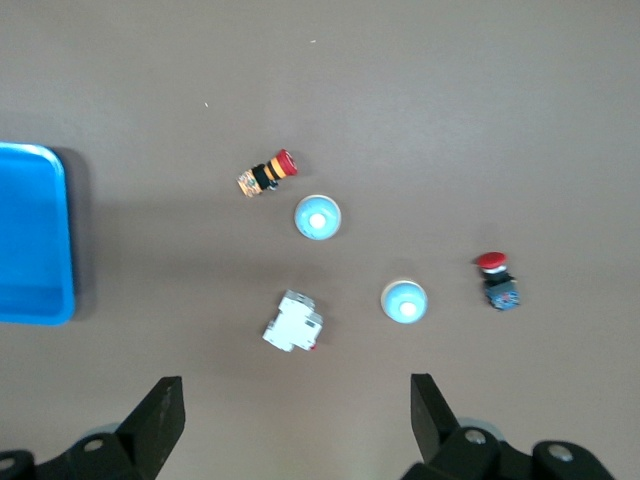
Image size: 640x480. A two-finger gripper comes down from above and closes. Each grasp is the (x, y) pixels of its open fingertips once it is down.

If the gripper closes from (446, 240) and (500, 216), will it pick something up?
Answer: No

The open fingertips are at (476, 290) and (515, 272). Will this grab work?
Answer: Yes

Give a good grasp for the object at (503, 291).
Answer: [[475, 286], [515, 273]]

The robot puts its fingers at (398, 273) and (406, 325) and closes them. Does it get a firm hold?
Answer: Yes

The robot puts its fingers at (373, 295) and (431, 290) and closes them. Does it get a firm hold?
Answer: Yes

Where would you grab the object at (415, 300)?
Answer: [[376, 310], [429, 288]]

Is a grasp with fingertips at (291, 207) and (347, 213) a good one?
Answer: Yes

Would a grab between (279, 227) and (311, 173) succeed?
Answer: No

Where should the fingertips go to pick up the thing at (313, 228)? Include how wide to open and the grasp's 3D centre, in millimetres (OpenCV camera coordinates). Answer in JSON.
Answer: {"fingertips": [[291, 205], [345, 225]], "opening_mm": 81, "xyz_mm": [-5, -37, 543]}

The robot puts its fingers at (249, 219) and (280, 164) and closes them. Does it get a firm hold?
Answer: No

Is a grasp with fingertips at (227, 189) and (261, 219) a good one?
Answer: No

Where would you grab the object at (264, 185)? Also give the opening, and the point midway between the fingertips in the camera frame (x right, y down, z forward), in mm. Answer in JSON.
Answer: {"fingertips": [[258, 156], [281, 194]], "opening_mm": 59, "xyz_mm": [-72, -91, 536]}

